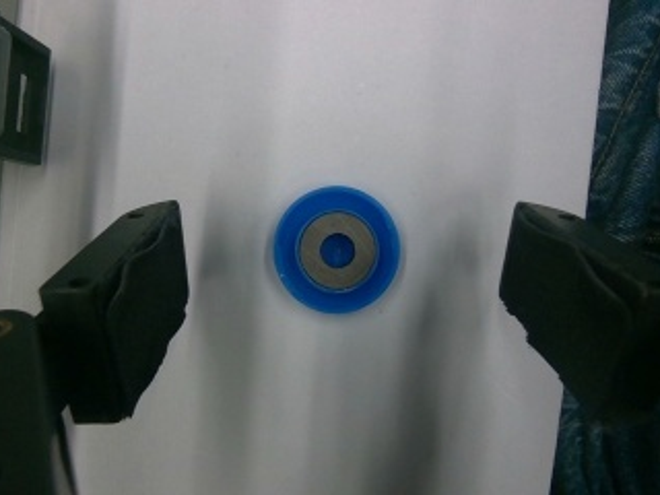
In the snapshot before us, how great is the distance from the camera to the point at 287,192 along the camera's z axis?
0.361 ft

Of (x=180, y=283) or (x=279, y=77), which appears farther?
(x=279, y=77)

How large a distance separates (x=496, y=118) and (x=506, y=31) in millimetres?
22

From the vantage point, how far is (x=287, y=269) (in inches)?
4.14

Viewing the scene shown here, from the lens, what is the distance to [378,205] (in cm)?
10.6

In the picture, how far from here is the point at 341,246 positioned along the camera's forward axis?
107 millimetres

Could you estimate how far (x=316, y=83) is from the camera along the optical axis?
0.359 ft

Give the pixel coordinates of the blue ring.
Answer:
(337, 248)

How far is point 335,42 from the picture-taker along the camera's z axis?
10.9 cm

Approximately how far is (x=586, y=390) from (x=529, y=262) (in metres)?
0.024

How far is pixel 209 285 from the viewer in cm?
11.0

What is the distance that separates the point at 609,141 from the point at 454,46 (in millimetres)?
84

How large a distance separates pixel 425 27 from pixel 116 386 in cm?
10.4

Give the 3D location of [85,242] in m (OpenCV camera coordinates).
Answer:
(-0.060, -0.001, 0.107)

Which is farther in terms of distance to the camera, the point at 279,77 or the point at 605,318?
the point at 279,77

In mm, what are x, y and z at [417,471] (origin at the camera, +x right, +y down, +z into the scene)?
(22, 58, 115)

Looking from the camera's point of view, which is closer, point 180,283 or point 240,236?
point 180,283

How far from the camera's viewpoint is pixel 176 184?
0.354 feet
